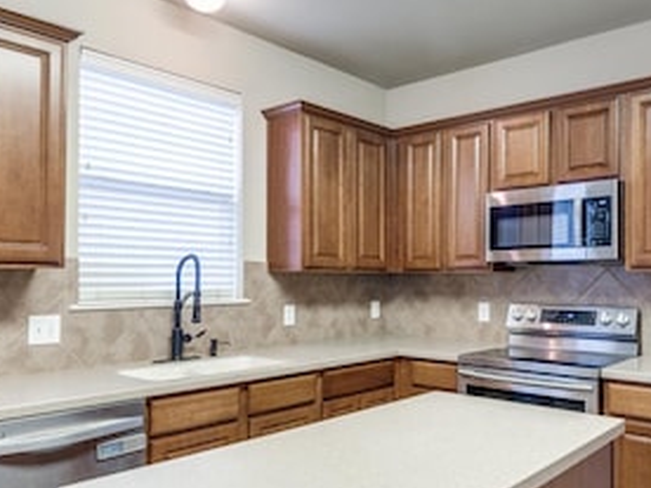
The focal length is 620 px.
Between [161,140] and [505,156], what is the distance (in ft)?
6.09

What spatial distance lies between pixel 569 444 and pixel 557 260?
1.95 m

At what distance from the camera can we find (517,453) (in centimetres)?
129

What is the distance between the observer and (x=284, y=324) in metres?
3.78

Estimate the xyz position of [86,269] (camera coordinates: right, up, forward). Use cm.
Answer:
(-107, -13, 298)

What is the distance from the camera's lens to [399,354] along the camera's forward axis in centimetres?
345

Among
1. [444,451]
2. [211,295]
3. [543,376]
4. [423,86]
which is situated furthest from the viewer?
[423,86]

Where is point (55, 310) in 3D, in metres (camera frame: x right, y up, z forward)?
(-1.14, -0.30, 2.83)

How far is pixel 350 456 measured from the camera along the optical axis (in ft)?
4.42

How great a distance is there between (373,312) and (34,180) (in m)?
2.47

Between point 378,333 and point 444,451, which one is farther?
point 378,333

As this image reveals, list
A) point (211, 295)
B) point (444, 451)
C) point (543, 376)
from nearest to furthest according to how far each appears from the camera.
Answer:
point (444, 451)
point (543, 376)
point (211, 295)

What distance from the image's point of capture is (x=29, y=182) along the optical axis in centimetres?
252

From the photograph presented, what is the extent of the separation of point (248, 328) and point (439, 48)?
203cm

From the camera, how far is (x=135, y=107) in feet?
10.6

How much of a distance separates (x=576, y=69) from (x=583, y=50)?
0.11 meters

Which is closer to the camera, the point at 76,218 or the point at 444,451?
the point at 444,451

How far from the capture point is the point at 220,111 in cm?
360

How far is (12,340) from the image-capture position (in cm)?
270

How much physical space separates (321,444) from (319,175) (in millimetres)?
2356

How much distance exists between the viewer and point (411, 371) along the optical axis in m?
3.41

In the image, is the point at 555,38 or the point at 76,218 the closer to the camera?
the point at 76,218

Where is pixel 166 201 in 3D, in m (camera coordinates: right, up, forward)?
(-0.79, 0.20, 3.32)
